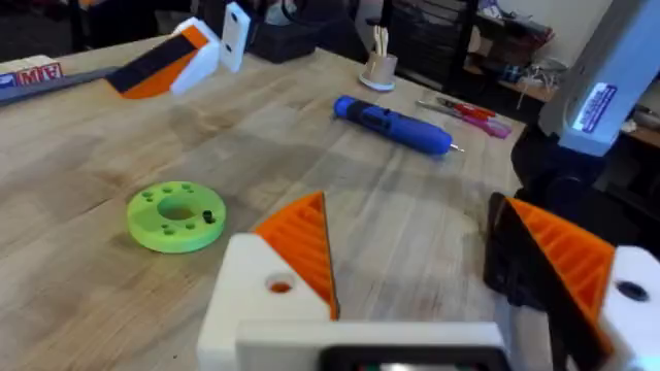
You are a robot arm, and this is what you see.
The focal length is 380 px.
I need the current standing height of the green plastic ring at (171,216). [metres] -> The green plastic ring at (171,216) rises 0.022 metres from the table.
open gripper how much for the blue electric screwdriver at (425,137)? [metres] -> The blue electric screwdriver at (425,137) has a width of 0.042 metres.
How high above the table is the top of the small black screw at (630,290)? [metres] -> The top of the small black screw at (630,290) is 0.223 metres above the table.
